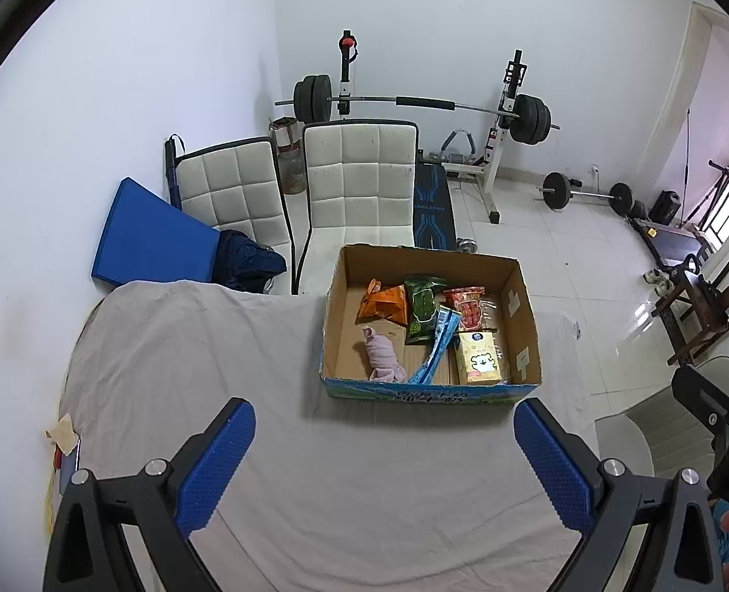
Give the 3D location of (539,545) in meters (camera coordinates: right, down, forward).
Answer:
(0.280, 0.407, 0.333)

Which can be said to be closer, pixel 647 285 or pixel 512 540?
pixel 512 540

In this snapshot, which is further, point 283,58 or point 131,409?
point 283,58

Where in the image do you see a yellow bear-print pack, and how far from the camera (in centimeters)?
[481, 359], 49.6 centimeters

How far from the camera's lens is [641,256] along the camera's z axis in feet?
5.707

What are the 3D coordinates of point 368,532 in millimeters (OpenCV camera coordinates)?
(0, 348, 373)

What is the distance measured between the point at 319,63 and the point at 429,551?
2.291 m

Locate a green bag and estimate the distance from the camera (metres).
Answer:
(422,308), 0.568 metres

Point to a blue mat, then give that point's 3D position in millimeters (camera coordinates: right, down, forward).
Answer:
[148,236], at (-623, -176, 746)

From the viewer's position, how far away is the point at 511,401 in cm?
48.6

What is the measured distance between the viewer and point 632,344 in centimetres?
132.0

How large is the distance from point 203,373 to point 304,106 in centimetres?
152.0

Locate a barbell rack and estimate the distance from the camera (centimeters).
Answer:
(425, 103), 153.2 centimeters

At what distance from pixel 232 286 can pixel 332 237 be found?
1.405 feet

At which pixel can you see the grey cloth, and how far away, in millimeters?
(328, 498), 406 millimeters

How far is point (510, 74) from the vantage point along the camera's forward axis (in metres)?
1.346

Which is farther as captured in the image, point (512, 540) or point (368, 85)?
point (368, 85)

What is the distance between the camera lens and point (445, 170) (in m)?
2.084

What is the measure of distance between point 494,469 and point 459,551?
0.150 meters

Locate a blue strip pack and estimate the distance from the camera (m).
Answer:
(435, 351), 0.522 m

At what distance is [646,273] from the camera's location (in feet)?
5.239

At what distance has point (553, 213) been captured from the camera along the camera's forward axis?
1991mm

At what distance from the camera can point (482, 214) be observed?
1940 millimetres
